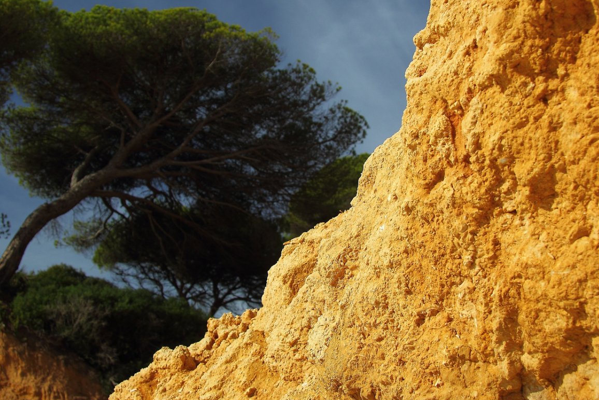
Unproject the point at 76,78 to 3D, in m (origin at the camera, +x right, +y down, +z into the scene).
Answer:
(-5.17, -2.81, 15.74)

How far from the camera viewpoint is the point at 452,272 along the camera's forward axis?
2943 millimetres

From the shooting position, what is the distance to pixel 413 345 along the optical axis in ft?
9.88

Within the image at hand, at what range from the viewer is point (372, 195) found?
393 centimetres

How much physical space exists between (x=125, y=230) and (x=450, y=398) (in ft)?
54.5

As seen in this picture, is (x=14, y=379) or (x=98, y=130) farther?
(x=98, y=130)

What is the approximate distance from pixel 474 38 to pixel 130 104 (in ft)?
48.8

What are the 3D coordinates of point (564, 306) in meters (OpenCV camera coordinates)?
(0.94, 0.38, 2.46)

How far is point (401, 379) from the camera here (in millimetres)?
3017

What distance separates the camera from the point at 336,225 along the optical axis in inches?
176

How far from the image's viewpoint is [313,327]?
3.83 metres

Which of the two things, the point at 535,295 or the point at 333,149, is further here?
the point at 333,149

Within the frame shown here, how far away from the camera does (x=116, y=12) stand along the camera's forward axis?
15.9m

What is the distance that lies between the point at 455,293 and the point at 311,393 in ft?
3.77

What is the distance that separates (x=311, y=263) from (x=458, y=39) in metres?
1.89

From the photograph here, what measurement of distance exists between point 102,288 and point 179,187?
3.08 meters

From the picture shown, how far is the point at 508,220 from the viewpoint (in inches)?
107

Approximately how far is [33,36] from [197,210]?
5.62m

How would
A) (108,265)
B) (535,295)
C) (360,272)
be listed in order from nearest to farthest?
(535,295) → (360,272) → (108,265)

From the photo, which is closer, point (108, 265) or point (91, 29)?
point (91, 29)

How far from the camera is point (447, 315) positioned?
2948 mm

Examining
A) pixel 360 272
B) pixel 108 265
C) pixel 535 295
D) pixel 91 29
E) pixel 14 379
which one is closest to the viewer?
pixel 535 295

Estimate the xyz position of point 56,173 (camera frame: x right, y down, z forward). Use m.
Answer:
(-6.26, -0.70, 17.59)
